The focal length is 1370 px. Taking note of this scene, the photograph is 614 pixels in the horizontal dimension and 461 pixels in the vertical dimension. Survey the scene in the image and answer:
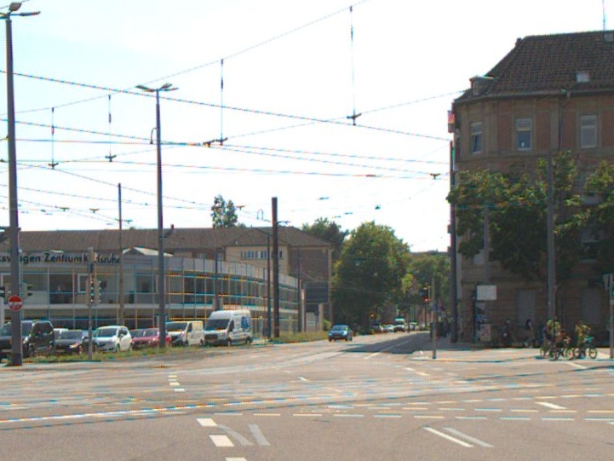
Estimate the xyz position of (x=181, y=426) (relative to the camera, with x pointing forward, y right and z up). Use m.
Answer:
(20.92, -1.91, -2.86)

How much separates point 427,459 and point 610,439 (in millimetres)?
4295

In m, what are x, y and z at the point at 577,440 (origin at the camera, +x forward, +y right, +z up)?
(19.90, 3.79, -2.83)

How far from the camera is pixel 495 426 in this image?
2209cm

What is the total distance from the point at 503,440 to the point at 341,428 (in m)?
2.69

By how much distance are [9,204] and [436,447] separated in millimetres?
38821

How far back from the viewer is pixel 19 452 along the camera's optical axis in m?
17.0

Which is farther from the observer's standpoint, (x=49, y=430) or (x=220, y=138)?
(x=220, y=138)

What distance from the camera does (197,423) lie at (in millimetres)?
21690

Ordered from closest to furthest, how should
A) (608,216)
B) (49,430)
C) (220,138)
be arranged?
(49,430), (220,138), (608,216)

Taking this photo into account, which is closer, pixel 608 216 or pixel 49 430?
pixel 49 430

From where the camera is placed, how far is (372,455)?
17.4 meters

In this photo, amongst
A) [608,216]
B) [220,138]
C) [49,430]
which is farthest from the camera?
[608,216]

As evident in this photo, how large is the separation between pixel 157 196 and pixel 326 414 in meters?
54.4

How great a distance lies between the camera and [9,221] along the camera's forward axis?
2152 inches

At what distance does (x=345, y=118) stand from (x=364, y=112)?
1.29 ft

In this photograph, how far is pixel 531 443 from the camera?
19269 mm

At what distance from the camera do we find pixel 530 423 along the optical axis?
22.7 metres

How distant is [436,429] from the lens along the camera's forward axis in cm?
2119

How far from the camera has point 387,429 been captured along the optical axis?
69.6 feet

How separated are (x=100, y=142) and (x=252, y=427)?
35.7 ft

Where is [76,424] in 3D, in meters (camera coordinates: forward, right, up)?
(21.27, -3.61, -2.90)
